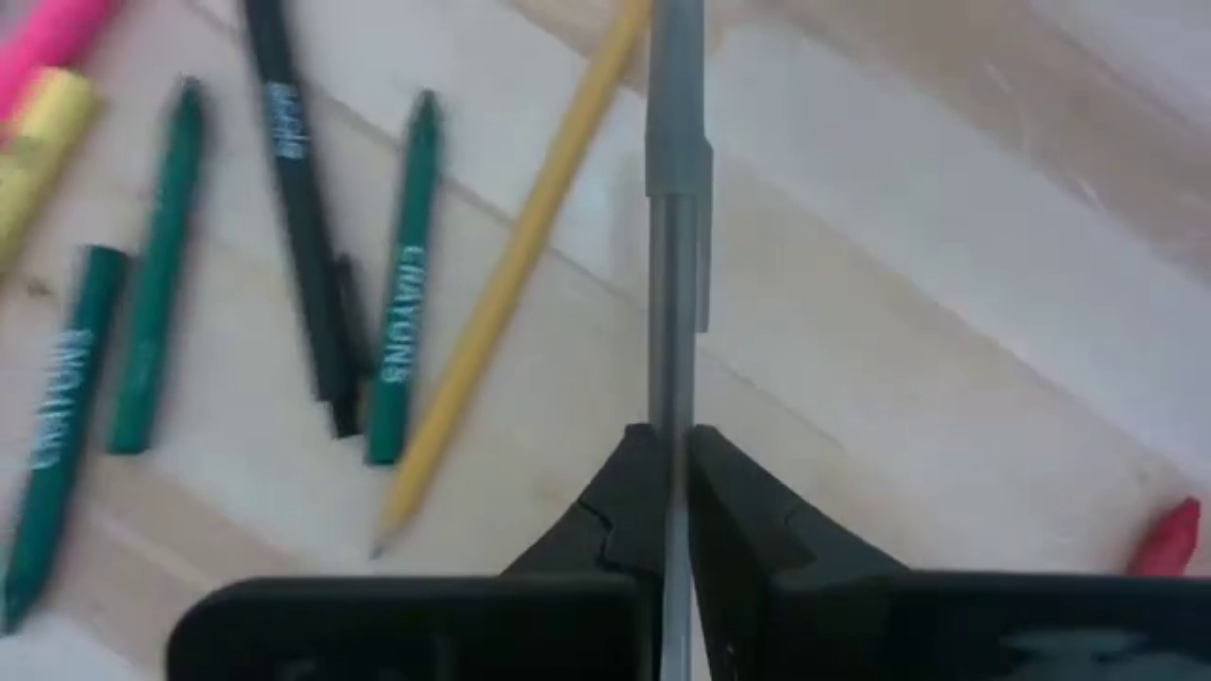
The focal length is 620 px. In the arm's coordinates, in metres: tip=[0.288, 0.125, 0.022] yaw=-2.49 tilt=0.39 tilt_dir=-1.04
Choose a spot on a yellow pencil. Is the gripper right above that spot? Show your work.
Yellow pencil: at (506, 265)
Where the gripper would land: (645, 427)
Offset right in the picture ≈ -0.033 m
Offset up in the picture ≈ 0.039 m
Picture right, in the arm's axes = (cos(yaw), sin(yaw)) = (cos(-2.49), sin(-2.49)) = (-0.795, -0.606)
Picture up, in the arm's axes = (-sin(yaw), cos(yaw)) = (0.606, -0.795)
Move = offset right × picture right + offset up × picture up = -0.033 × (-0.795, -0.606) + 0.039 × (0.606, -0.795) = (0.050, -0.011) m
Target = tip + move = (0.288, 0.125) + (0.050, -0.011) = (0.338, 0.114) m
Length of the move = √(0.050² + (-0.011)²) = 0.051 m
Lined up (within 0.02 m)? 0.051 ≥ 0.02, so no
